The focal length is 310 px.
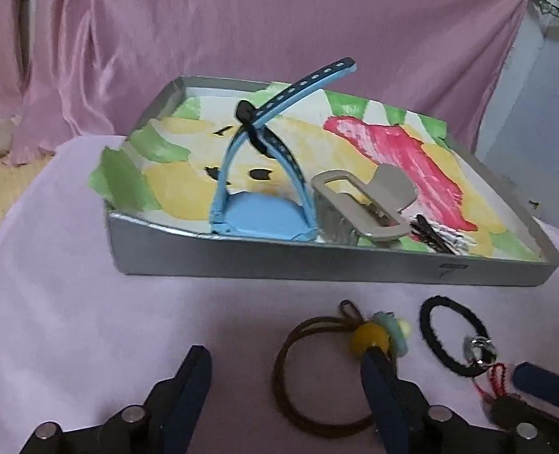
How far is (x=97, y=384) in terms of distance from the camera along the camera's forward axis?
9.7cm

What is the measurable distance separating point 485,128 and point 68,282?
1.484 m

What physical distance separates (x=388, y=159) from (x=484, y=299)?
0.177m

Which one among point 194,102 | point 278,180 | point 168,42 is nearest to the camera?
point 278,180

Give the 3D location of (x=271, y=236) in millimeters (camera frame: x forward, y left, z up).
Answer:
(154, 4, -4)

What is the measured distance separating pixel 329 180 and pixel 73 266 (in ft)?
0.493

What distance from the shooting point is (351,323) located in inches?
5.60

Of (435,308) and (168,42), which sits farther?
(168,42)

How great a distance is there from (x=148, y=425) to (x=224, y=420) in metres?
0.045

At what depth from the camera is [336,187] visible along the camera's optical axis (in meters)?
0.191

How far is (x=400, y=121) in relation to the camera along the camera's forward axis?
1.171 feet

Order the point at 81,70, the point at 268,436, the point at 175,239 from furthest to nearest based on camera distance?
the point at 81,70 → the point at 175,239 → the point at 268,436

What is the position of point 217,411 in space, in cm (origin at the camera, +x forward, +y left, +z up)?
(10.2, 2.4, -6.9)

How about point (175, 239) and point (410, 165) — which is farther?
point (410, 165)

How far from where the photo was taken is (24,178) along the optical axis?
54.8cm

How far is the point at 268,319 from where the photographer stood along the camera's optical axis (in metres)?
0.139

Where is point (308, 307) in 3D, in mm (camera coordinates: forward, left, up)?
(149, -14, -39)

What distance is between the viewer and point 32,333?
103 millimetres

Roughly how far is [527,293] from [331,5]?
0.891 metres

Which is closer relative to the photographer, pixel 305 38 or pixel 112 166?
pixel 112 166

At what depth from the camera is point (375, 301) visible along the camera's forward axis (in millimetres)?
160

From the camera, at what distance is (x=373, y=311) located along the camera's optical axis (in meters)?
0.155
